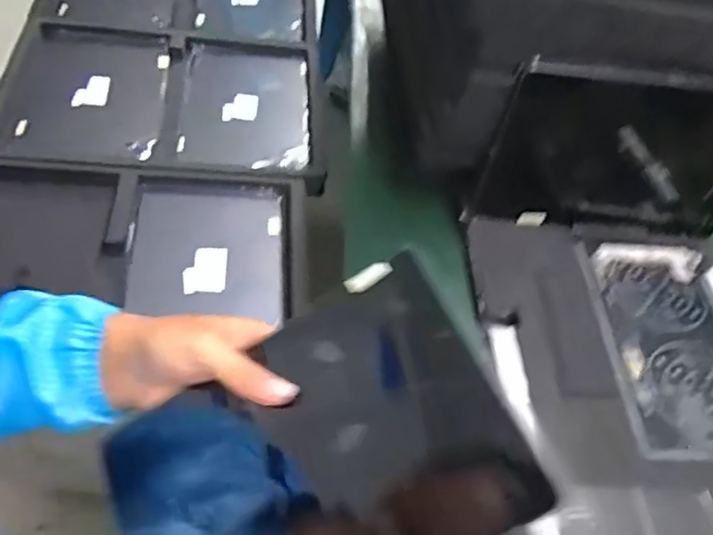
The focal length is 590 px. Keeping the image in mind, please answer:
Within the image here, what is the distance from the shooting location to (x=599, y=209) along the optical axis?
619 mm

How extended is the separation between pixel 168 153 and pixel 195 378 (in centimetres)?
44.4

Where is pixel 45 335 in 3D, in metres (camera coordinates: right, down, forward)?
(-0.209, 0.045, 0.392)

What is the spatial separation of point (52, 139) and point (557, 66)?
0.571m

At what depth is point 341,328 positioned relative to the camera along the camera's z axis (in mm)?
367

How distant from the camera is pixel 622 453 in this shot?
1.548 ft

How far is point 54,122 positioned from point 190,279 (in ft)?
0.945

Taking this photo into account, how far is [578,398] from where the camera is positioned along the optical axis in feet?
1.624

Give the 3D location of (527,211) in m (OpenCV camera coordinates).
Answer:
(0.168, -0.055, 0.597)

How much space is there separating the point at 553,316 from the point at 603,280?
0.239 ft

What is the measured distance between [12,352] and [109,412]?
7.5 centimetres

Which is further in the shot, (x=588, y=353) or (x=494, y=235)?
(x=494, y=235)

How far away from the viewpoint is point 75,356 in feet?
1.282

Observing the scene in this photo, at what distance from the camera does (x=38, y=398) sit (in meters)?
0.382

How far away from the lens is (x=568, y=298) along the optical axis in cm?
55.4

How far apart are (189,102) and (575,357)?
59.0 cm

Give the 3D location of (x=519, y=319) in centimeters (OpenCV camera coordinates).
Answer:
(14.4, 4.6, 53.6)

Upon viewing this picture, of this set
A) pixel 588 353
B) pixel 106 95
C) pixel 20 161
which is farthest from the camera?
pixel 106 95

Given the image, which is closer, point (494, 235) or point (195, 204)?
point (494, 235)

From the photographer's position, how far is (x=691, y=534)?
44.6cm

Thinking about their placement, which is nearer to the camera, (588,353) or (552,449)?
(552,449)

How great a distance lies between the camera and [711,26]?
1.583 feet

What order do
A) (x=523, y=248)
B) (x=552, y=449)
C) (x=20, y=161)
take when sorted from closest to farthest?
(x=552, y=449), (x=523, y=248), (x=20, y=161)
